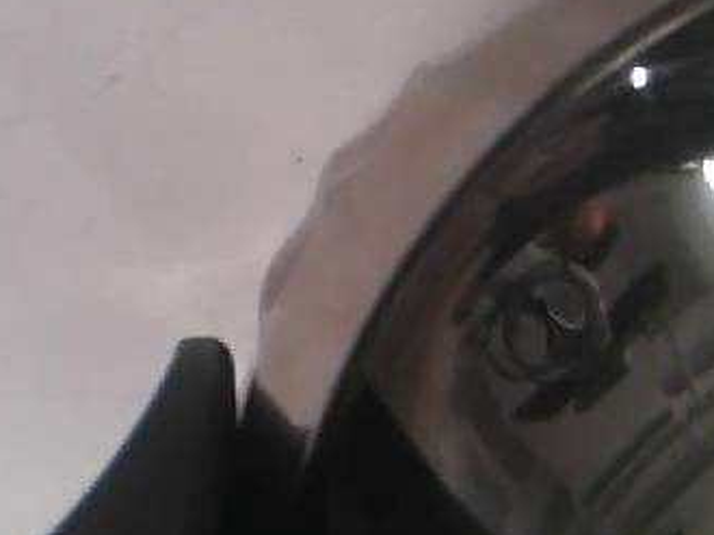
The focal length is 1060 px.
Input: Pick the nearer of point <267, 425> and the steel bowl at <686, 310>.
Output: point <267, 425>
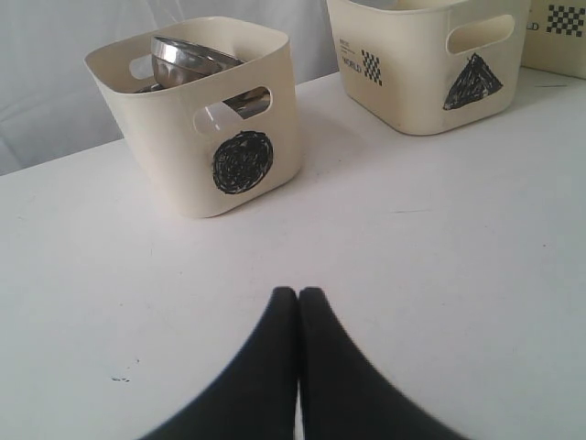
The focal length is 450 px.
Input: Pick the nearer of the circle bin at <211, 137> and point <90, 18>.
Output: the circle bin at <211, 137>
